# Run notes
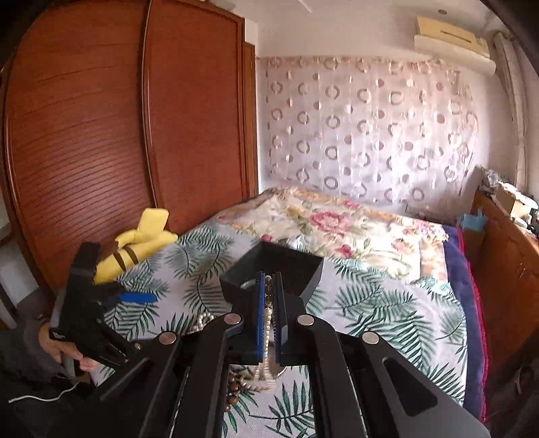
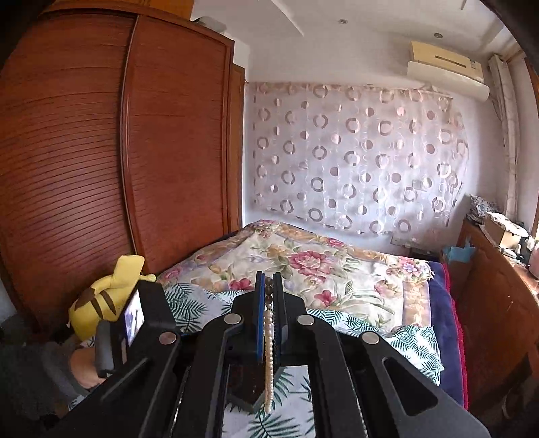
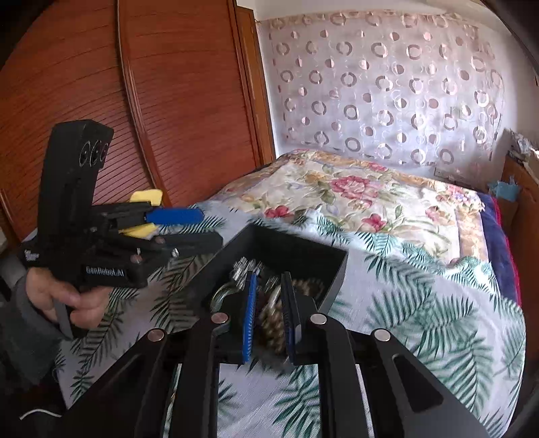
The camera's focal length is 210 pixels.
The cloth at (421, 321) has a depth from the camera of 16.5 cm.
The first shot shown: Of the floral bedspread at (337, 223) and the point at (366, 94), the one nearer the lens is the floral bedspread at (337, 223).
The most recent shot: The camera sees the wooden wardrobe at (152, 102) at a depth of 67.2 cm.
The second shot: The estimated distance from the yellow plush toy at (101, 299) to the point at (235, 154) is 197.3 cm.
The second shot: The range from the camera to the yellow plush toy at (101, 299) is 50.8 cm.
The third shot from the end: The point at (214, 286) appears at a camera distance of 36.8 cm.
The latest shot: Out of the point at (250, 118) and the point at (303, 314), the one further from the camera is the point at (250, 118).
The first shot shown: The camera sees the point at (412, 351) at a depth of 21.1 cm.
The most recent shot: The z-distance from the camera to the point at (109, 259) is 9.3 cm.
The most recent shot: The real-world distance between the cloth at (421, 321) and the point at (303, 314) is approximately 18.4 cm.
